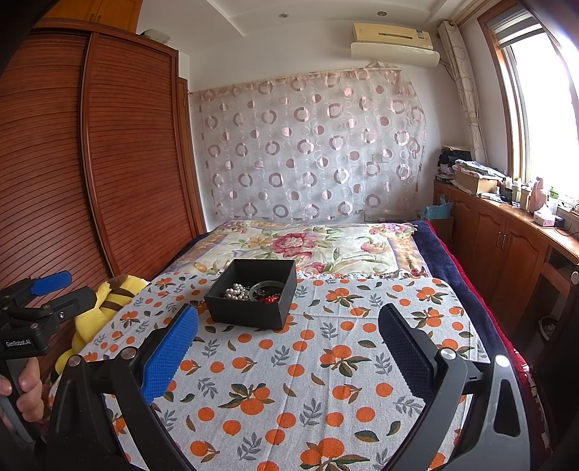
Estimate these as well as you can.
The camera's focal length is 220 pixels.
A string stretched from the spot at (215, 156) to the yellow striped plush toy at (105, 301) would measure 201.7 cm.
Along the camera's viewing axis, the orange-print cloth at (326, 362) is 26.1 cm out.
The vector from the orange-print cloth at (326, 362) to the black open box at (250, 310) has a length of 13.5 cm.
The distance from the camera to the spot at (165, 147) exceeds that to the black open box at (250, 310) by 79.3 cm.
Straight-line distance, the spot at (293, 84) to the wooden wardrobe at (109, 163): 178.8 cm.
